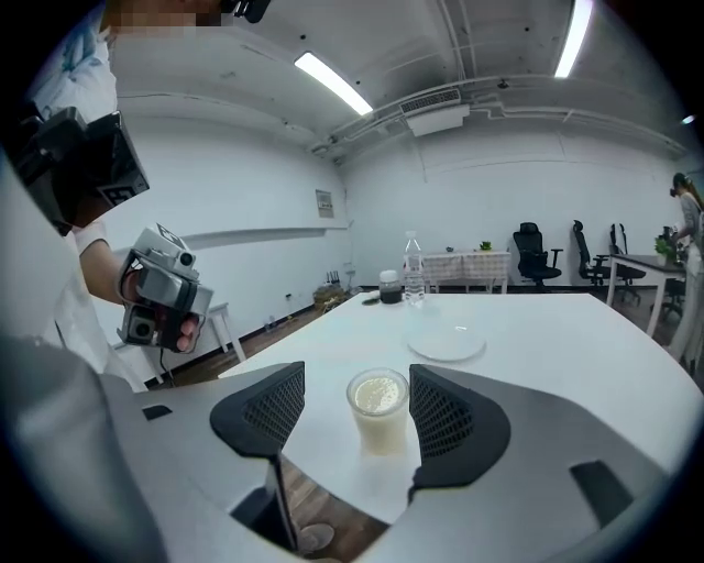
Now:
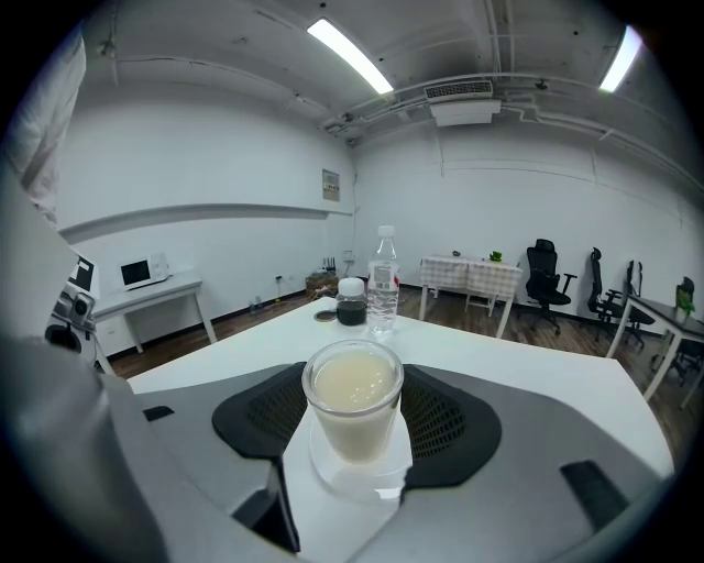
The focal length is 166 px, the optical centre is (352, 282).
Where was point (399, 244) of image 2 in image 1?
[396, 249]
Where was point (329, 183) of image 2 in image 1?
[323, 201]
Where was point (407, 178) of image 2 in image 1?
[394, 188]
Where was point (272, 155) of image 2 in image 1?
[269, 182]
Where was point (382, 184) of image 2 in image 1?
[371, 196]
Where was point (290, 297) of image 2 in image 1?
[301, 313]
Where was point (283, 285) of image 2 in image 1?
[293, 302]
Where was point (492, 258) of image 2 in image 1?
[482, 248]
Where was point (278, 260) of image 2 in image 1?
[286, 278]
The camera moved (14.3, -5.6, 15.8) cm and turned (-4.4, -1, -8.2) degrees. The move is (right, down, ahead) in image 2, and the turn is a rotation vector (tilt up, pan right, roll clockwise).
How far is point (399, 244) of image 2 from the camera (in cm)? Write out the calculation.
In image 1: (396, 249)
Lens distortion: small
With the camera's turn undone = (396, 249) rotated by (4.4, 1, 8.2) degrees = (405, 242)
Parallax in x = 405 − 399 = 6 px, too small to triangulate
Depth ≈ 294.5 cm
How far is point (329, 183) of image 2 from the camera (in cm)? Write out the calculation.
In image 1: (323, 201)
Lens distortion: too large to triangulate
Depth ≈ 270.5 cm
